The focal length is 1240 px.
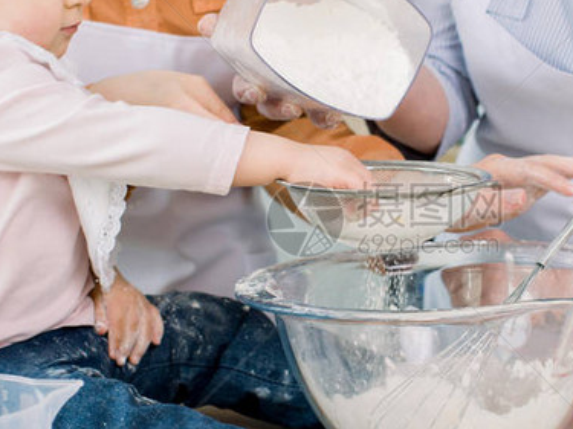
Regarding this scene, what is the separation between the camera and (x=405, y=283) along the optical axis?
1120 millimetres

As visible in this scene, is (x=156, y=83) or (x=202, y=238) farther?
(x=202, y=238)

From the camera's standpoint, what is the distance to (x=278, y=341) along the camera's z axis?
1.22 metres

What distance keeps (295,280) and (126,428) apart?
203 mm

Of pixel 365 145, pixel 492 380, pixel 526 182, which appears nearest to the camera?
pixel 492 380

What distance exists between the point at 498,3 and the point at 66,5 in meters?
0.58

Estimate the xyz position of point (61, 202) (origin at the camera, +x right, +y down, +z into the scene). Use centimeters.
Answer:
(-20, -1, 113)

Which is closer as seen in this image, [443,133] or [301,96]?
[301,96]

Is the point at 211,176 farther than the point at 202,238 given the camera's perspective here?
No

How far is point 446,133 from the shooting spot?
5.05ft

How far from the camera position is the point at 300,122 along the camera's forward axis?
1445mm

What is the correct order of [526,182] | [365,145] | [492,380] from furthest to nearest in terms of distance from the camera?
[365,145] > [526,182] > [492,380]

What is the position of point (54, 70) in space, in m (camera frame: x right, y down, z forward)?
(-0.20, -0.12, 1.10)

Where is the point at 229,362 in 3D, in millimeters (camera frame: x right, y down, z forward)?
(-53, 141, 1187)

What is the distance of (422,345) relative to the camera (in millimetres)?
923

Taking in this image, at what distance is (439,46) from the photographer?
1546 millimetres

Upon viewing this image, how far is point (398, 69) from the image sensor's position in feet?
3.80

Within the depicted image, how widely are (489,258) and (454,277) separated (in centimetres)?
4

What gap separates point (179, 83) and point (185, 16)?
28 cm

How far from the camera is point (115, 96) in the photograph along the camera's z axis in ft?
3.98

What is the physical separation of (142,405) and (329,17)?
404 millimetres

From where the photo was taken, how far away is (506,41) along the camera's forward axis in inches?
57.4

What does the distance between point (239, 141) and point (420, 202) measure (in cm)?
16
